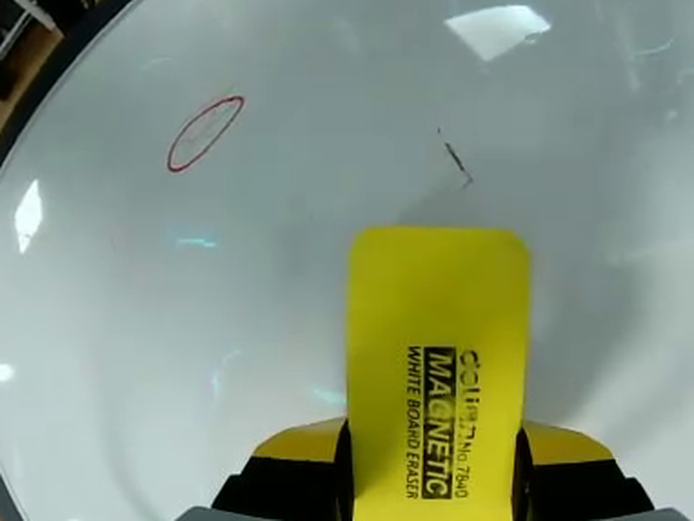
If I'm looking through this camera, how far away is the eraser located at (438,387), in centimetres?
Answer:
8.5 centimetres
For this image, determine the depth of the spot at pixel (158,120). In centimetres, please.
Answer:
16.7 centimetres
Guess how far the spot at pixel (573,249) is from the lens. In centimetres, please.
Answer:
11.3 centimetres
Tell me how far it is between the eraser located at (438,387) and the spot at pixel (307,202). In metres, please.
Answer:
0.083 metres
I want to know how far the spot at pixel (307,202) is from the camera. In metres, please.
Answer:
0.139 metres
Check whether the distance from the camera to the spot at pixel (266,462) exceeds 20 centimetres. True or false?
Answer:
false
